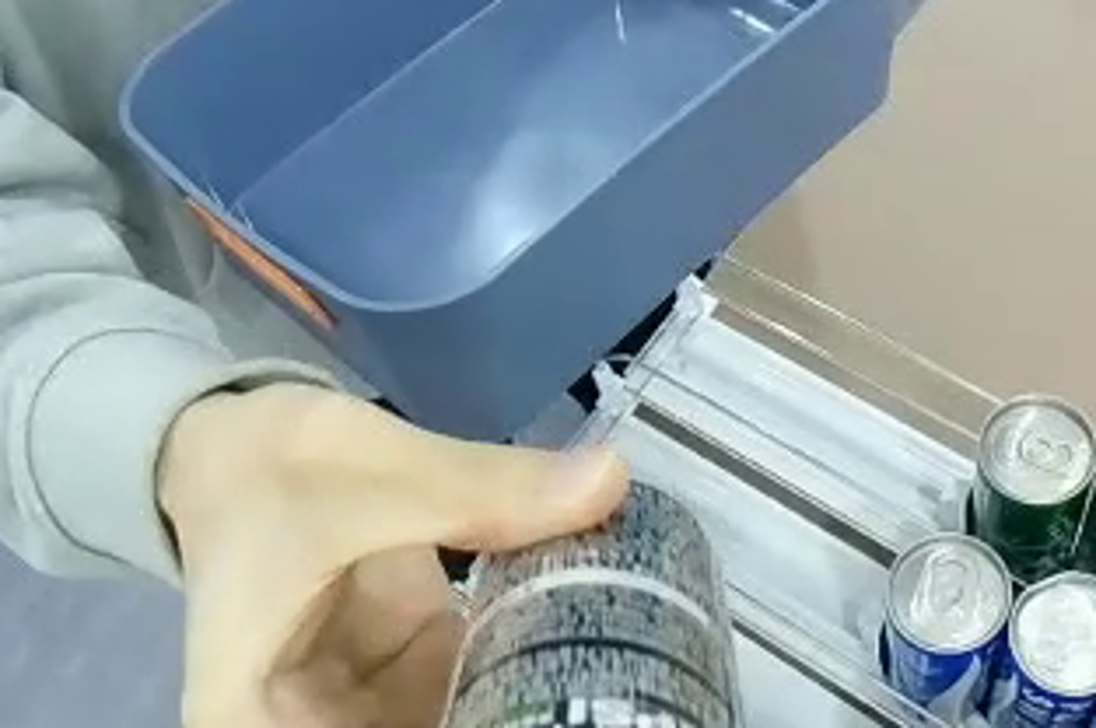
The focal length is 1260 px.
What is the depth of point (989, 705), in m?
0.589
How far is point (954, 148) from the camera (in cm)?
74.6
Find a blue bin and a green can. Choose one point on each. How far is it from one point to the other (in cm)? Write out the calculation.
Blue bin: at (512, 103), depth ≈ 52.8 cm
Green can: at (1031, 463), depth ≈ 51.3 cm
Difference in the image plane ≈ 27.1 cm
Depth difference = 52.8 − 51.3 = 1.5 cm
Straight-line distance = √(difference in the image plane² + depth difference²) = √(27.1² + 1.5²) = 27.1 cm
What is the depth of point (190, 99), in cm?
47.2
